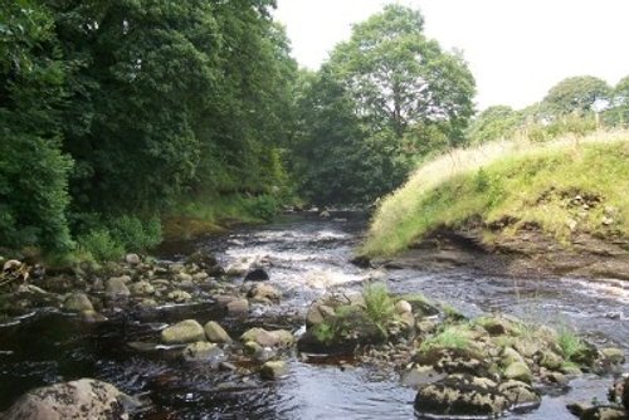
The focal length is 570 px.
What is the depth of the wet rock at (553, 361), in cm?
776.4
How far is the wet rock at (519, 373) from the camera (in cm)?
723.0
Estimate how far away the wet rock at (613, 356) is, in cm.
814.8
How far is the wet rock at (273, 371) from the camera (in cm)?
779.9
